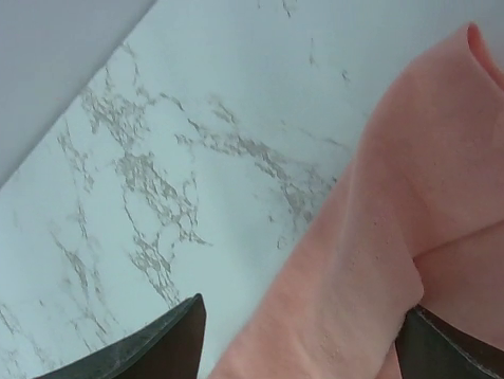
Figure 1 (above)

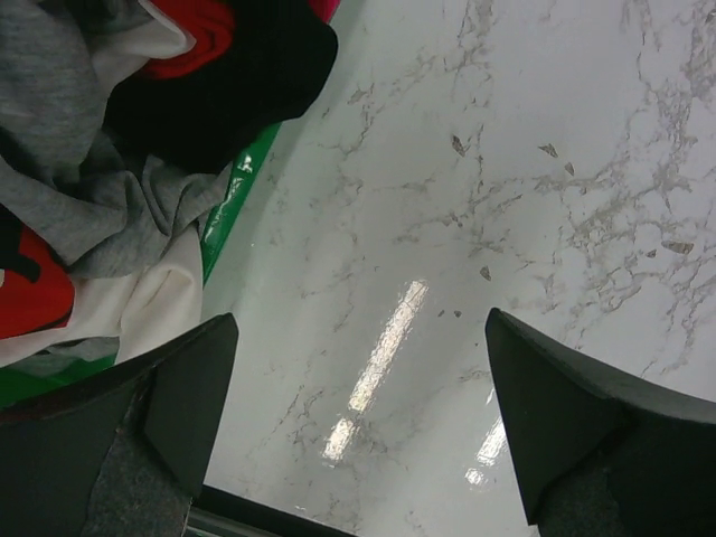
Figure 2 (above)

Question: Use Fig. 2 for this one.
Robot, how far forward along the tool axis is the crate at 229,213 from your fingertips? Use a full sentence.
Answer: Along the tool axis, the crate at 229,213 sits beyond the tool tip by 7.3 cm.

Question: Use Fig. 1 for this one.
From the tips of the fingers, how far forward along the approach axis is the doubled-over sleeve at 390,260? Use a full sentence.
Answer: Ignoring sideways offset, the doubled-over sleeve at 390,260 is ahead of the fingertips along the gripper's axis by 1.0 cm.

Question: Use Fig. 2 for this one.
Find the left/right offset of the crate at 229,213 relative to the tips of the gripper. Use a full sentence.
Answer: Lining my fingers up with the crate at 229,213 takes a sideways move of 6.2 cm to the left.

